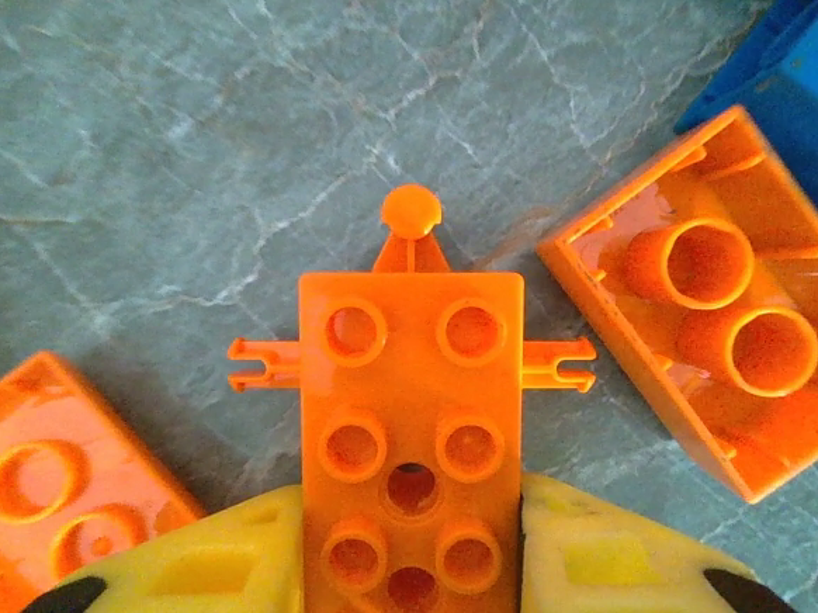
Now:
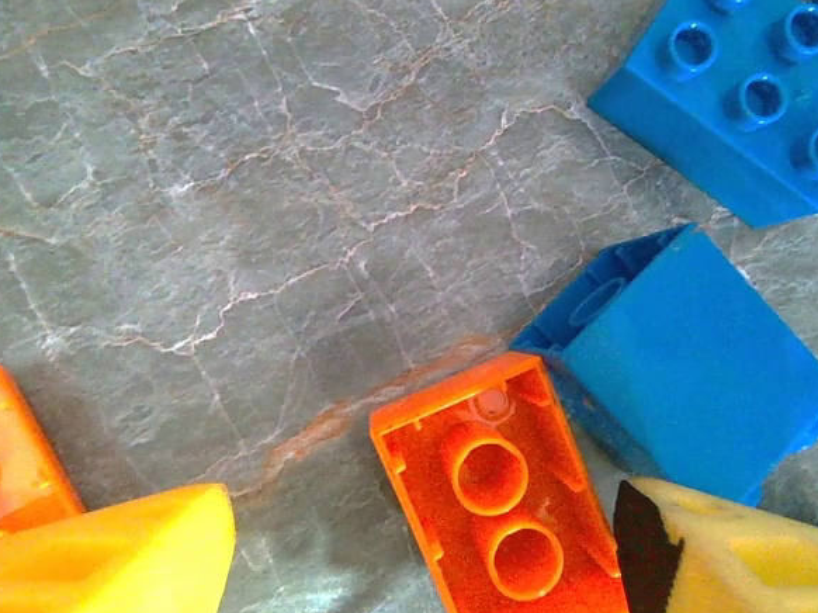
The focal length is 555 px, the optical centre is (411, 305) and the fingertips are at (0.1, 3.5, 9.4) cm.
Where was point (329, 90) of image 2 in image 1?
out of view
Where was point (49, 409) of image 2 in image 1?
[117, 389]
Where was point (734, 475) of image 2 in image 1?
out of view
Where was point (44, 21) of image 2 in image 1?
out of view
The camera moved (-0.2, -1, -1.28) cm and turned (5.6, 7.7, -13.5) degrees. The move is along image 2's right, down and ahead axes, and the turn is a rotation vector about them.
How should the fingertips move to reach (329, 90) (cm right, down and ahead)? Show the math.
In image 1: out of view, so can't triangulate
Depth by eye ≈ 11.6 cm
Right of the camera = (x - centre x) · depth / focal length = (329 - 411) · 11.6 / 555 = -1.7 cm
Down from the camera = (y - centre y) · depth / focal length = (90 - 305) · 11.6 / 555 = -4.5 cm
Offset = (right, down, depth) - fingertips = (-1.7, -4.5, 11.6) - (0.1, 3.5, 9.4) = (-1.8, -8.0, 2.2) cm
Is that point where the fingertips would close? no
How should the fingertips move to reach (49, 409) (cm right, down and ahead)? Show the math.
In image 1: (117, 389)
Lens distortion: small
Without the rotation = (117, 389) rotated by (-5.6, -7.7, 13.5) degrees = (-11, 367)
Disparity in x = -11 - 49 = -60 px
Pixels from centre = -11 - 411 = -422 px
Depth = (focal length · move right - pixels from centre · move ahead) / disparity = (555 · (-0.2) - (-422) · (-1.28)) / (-60) = (-111 - 540.16) / (-60) = -651.16 / (-60) = 10.9 cm
Right of the camera = (x - centre x) · depth / focal length = (49 - 411) · 10.9 / 555 = -7.1 cm
Down from the camera = (y - centre y) · depth / focal length = (409 - 305) · 10.9 / 555 = 2.0 cm
Offset = (right, down, depth) - fingertips = (-7.1, 2.0, 10.9) - (0.1, 3.5, 9.4) = (-7.2, -1.5, 1.5) cm
Is that point where the fingertips would close? no
